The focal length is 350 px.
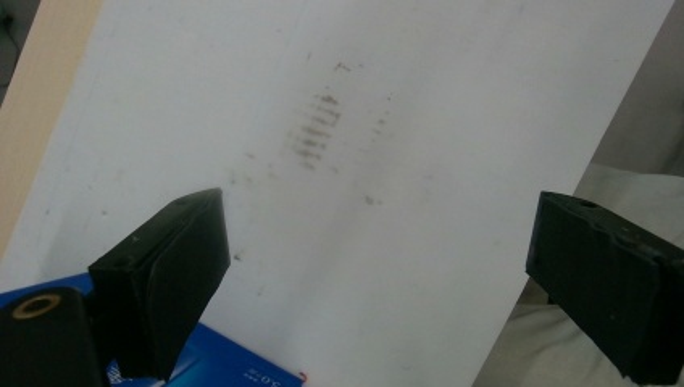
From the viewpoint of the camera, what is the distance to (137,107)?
0.362 m

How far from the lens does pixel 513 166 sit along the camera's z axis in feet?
1.042

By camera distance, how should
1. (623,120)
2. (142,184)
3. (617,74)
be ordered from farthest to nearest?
(623,120) → (142,184) → (617,74)

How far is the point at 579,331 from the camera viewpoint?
457mm

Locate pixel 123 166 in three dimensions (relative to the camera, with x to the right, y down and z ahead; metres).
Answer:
(-0.230, -0.028, 0.366)

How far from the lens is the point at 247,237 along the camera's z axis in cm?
35.0

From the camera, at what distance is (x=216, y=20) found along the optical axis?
0.349 m

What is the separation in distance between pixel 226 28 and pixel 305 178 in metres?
0.171

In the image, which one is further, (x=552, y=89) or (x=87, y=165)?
(x=87, y=165)

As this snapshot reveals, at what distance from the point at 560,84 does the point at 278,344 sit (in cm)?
36.1

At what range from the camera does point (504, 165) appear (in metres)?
0.318

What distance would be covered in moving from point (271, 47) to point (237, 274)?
22.8 centimetres

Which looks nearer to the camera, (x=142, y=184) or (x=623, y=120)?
(x=142, y=184)

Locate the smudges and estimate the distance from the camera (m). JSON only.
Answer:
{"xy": [318, 131], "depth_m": 0.339}

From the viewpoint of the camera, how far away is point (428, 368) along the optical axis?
331 millimetres

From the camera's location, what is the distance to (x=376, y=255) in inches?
13.18

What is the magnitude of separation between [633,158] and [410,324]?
3.073 feet

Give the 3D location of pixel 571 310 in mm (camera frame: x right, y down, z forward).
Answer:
(53, 27, 81)
